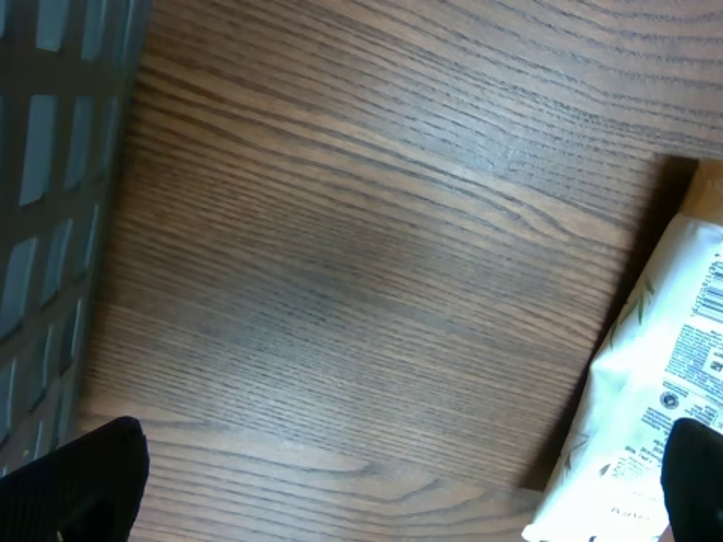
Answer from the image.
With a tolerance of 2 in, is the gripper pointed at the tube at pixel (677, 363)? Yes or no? no
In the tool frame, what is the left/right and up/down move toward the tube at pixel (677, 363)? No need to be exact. 5 in to the right; 3 in down
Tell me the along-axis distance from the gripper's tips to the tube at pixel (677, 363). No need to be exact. 5 in
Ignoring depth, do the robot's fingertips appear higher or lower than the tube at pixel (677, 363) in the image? lower
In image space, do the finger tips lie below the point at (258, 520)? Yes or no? no
